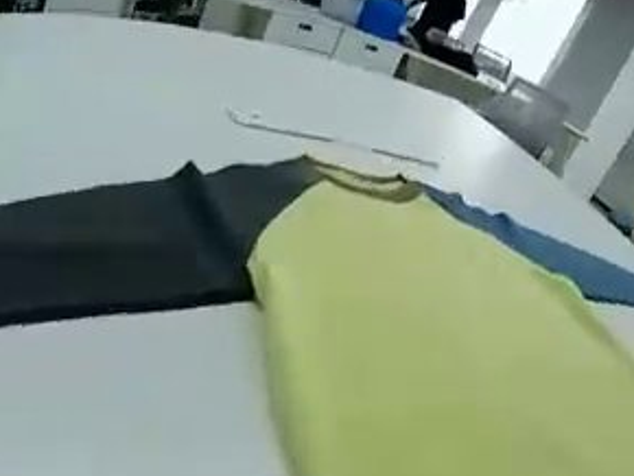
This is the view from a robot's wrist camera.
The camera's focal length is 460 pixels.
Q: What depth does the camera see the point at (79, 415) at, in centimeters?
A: 17.0 cm
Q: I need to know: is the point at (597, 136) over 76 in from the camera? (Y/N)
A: Y
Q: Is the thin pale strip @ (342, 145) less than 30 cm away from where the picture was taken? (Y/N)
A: N
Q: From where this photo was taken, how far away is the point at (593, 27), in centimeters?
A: 370.9 cm
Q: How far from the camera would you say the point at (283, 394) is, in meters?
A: 0.213 m
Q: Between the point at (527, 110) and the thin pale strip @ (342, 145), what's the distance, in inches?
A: 104.8 in
